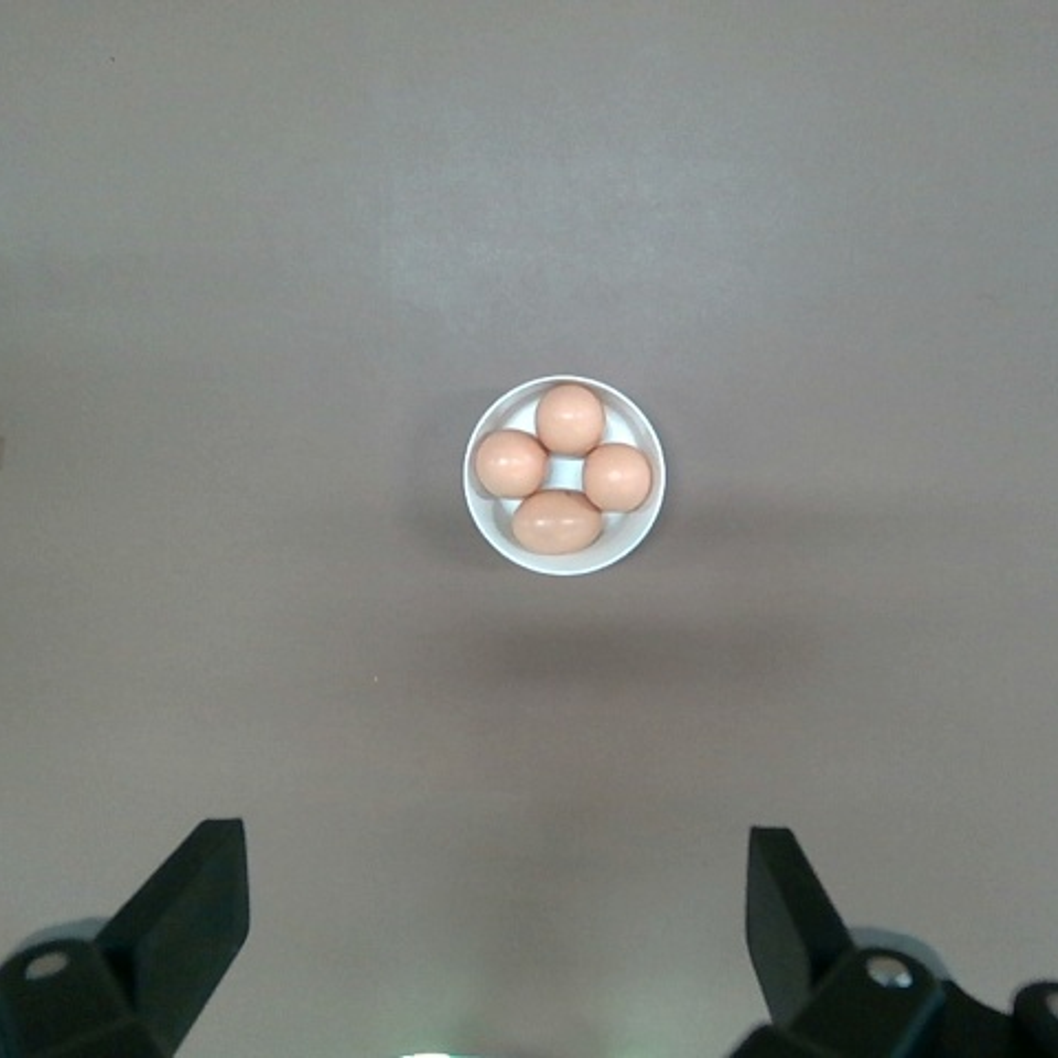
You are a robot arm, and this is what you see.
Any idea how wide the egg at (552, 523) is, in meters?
approximately 0.053 meters

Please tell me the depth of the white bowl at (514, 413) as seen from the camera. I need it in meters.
approximately 0.527 meters

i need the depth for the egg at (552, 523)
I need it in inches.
approximately 20.2 inches

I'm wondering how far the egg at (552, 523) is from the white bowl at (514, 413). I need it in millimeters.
approximately 73 millimeters

